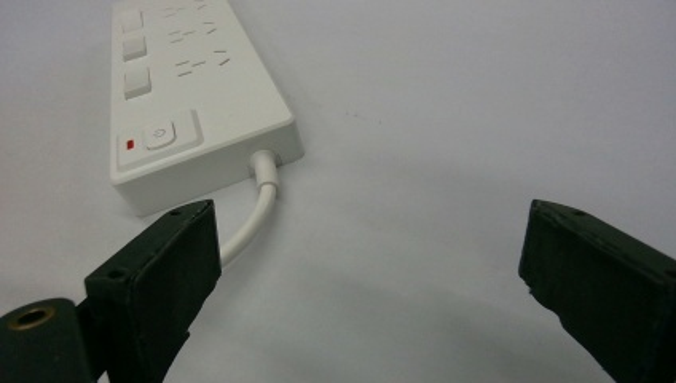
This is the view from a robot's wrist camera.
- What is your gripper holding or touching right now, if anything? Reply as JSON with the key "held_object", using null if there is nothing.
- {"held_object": null}
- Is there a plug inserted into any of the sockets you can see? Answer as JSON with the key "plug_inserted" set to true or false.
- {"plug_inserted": false}
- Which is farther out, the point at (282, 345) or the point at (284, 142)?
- the point at (284, 142)
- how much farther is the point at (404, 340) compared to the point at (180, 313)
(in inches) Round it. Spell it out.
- two inches
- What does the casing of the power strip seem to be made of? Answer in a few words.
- Smooth white plastic
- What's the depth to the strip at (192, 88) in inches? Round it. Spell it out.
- seven inches
